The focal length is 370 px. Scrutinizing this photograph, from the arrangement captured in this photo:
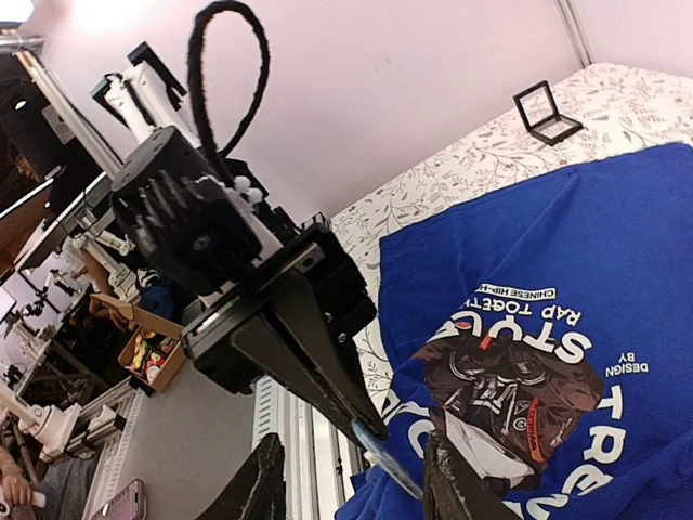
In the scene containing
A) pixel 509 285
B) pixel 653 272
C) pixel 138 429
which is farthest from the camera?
pixel 138 429

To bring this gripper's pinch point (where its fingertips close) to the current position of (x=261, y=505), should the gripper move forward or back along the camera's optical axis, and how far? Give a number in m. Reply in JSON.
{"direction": "back", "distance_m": 0.024}

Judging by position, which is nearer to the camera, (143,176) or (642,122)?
(143,176)

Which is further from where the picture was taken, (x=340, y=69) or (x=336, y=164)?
(x=336, y=164)

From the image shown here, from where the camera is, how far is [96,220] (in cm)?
79.4

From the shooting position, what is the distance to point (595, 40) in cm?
59.0

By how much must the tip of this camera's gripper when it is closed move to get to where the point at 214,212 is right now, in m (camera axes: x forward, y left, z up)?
(0.022, 0.045, 0.067)

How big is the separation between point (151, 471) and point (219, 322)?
465mm

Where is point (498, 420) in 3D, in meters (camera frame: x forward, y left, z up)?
(0.252, -0.117, -0.126)

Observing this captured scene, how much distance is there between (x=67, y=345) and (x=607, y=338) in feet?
13.322

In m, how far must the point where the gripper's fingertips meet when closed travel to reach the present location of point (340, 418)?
0.050

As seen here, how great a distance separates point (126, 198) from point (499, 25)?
2.601 ft

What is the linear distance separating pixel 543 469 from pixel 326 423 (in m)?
0.223

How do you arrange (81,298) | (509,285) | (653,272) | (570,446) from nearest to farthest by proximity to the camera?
(570,446), (653,272), (509,285), (81,298)

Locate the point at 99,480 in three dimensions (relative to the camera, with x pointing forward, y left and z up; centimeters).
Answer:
(49.7, 46.8, -41.7)

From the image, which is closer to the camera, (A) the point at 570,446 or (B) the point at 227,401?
(A) the point at 570,446

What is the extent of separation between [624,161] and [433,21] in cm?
46.0

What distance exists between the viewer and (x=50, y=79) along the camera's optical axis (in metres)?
0.542

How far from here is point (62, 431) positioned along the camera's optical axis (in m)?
0.656

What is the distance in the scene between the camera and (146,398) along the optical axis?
2.050 feet

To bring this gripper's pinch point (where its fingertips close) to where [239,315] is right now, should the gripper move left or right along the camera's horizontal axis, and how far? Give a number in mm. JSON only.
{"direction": "left", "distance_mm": 54}

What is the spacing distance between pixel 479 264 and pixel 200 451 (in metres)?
0.430

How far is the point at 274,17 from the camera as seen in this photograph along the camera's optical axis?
578mm

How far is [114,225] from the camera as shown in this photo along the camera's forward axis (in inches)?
44.91

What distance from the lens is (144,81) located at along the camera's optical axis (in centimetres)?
32.4

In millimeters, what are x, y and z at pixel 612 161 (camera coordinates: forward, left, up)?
(381, -340, 124)

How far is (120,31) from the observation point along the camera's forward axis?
1.751ft
